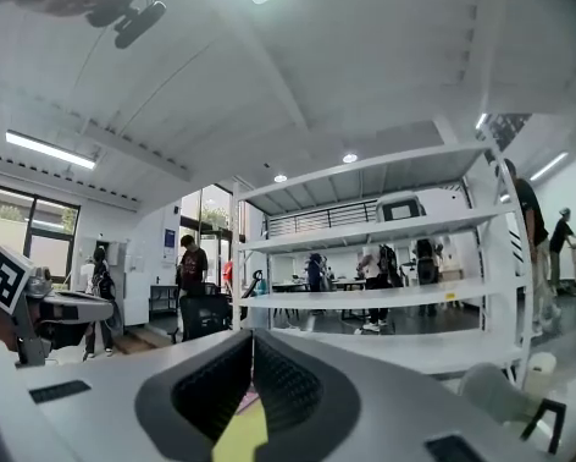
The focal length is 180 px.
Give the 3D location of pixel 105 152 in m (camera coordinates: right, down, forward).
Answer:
(-2.485, -1.175, 1.717)

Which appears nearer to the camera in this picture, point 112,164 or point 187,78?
point 187,78

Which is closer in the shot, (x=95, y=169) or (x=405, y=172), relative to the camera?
(x=405, y=172)

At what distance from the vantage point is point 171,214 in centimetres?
419.2

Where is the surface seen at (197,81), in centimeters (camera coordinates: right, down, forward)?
(-75.9, -138.9, 129.4)

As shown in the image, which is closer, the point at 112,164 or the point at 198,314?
the point at 198,314

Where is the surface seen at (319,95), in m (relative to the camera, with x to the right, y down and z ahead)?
(0.360, -1.361, 1.680)

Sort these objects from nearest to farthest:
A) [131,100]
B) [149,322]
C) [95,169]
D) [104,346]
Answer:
[131,100], [104,346], [95,169], [149,322]

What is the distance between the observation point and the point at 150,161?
1.974 m

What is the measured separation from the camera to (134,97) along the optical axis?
3.938 ft

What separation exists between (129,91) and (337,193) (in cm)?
218.1

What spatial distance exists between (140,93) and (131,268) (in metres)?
3.142

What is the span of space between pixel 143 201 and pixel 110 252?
4.623ft

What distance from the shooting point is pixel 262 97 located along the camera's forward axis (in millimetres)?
1626

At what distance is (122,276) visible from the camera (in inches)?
98.24

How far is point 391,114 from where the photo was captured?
1674mm

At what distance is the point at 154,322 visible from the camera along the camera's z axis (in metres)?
2.861

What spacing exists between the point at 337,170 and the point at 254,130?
1375mm

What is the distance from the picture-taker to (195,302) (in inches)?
67.03

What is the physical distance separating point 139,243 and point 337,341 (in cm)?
420.8

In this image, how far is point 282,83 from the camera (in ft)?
4.374

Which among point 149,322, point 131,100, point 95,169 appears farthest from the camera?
point 149,322

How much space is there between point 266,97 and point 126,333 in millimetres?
4267
